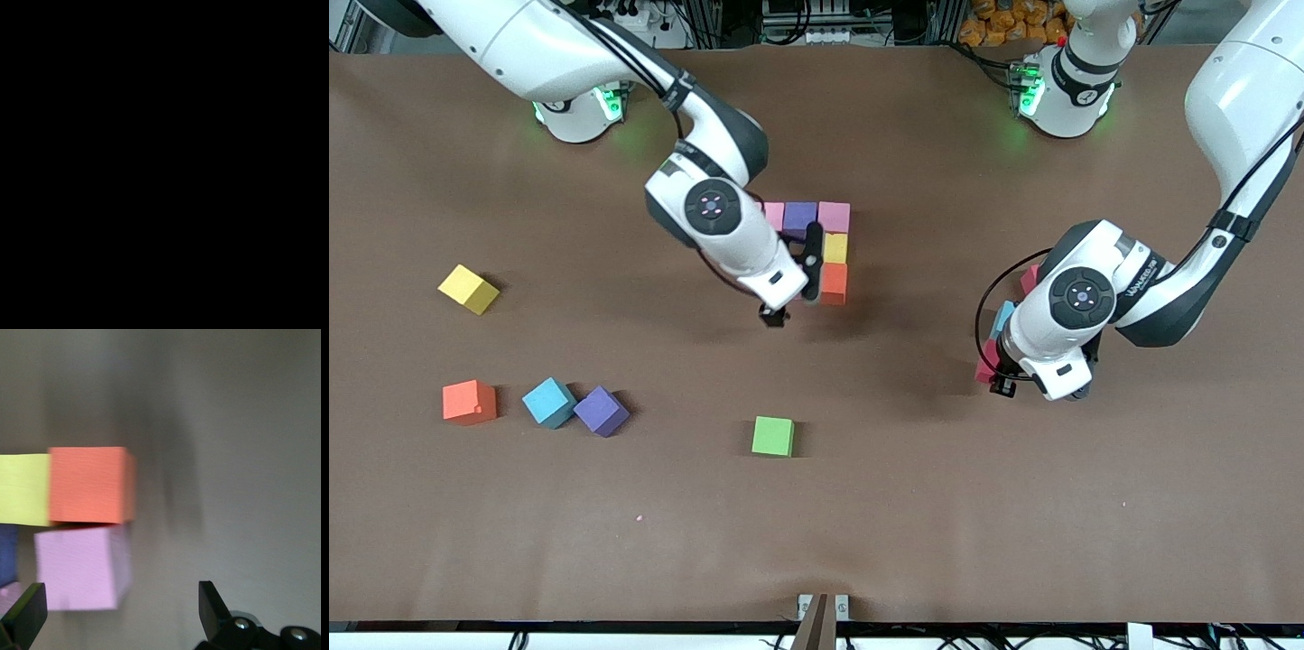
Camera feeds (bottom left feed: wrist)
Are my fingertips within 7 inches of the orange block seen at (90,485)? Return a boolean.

True

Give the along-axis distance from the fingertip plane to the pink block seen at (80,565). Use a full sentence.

The fingertips would draw level with the pink block seen at (80,565) after a forward move of 1.1 inches.

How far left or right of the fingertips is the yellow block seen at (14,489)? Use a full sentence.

The side offset from the fingertips to the yellow block seen at (14,489) works out to 3.6 inches left.

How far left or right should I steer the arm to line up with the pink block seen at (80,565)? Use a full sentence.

In the left-right direction, the pink block seen at (80,565) is displaced from the claw by 1.3 inches left.

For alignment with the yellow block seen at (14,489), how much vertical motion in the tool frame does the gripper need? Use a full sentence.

In the tool frame, the up-or-down offset from the tool line to the yellow block seen at (14,489) is 2.1 inches up.

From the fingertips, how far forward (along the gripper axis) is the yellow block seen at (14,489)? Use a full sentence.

The yellow block seen at (14,489) lies ahead of the gripper tips, along the gripper axis, by 2.2 inches.

